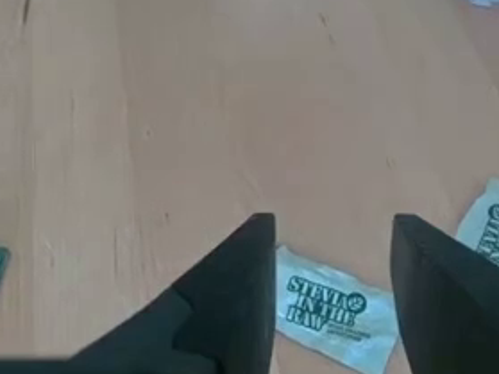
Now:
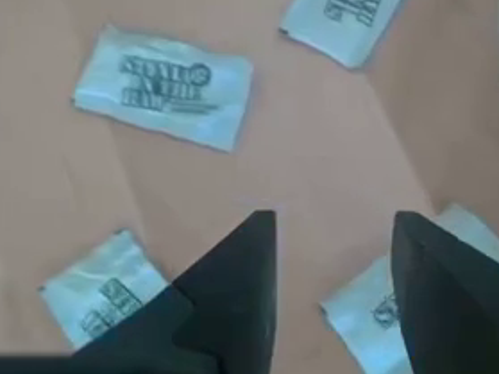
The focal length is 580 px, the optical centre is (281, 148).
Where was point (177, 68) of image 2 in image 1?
[337, 294]
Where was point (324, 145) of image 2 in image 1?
out of view
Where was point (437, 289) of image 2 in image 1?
on the gripper
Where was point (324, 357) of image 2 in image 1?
out of view
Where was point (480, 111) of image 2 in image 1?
out of view
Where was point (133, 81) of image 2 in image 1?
[297, 299]
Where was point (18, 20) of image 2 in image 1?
[205, 228]
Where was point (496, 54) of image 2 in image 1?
out of view
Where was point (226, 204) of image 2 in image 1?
out of view
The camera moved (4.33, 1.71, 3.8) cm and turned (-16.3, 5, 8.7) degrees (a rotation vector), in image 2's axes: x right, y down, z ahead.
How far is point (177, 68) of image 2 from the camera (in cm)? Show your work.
Match in image 1: (337, 294)
Lens distortion: small
Corrected for the turn = (337, 294) rotated by (16.3, -5, -8.7) degrees = (294, 120)
Parallax in x = 294 - 177 = 117 px
Pixels from centre = 294 - 281 = 13 px
Depth = (focal length * move right - pixels from centre * move ahead) / parallax = (580 * 4.33 - 13 * 3.8) / 117 = (2511.4 - 49.4) / 117 = 2462 / 117 = 21.0 cm
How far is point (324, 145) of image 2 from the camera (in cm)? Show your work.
Match in image 1: out of view, so can't triangulate
Estimated depth ≈ 20.4 cm
